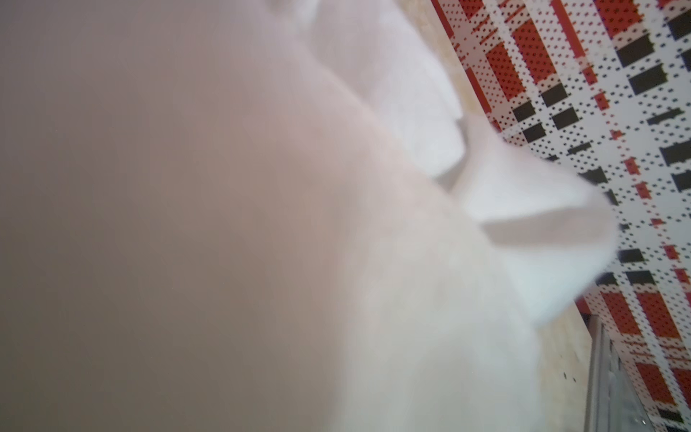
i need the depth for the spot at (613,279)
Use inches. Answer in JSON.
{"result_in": 12.9}
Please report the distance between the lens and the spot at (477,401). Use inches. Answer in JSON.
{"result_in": 2.4}
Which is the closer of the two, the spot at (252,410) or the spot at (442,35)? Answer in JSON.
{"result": "spot at (252,410)"}
